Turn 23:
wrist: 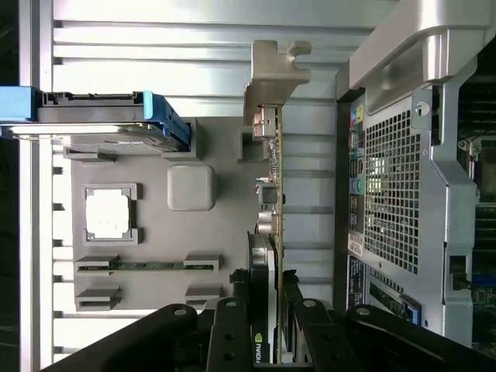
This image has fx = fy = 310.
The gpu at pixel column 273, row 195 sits 6 inches from the camera.
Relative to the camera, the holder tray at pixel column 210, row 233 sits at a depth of 13 inches.
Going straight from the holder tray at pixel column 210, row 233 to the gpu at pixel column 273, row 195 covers 8 inches.
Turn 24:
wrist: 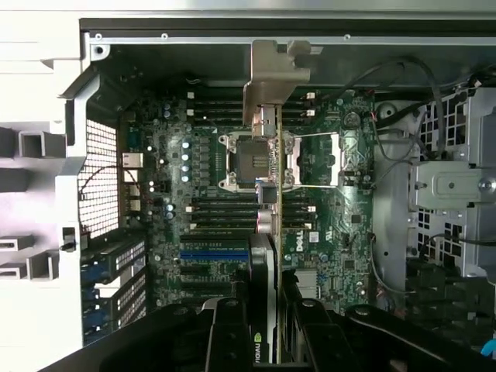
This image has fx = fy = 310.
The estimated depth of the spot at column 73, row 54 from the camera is 9 inches.
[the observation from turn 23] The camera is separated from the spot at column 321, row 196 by 13 inches.
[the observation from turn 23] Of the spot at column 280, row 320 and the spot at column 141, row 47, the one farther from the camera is the spot at column 141, row 47.
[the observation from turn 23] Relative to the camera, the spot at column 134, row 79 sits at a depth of 13 inches.
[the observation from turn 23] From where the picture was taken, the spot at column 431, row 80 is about 7 inches away.
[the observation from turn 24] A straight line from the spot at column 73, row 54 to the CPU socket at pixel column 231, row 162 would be 8 inches long.
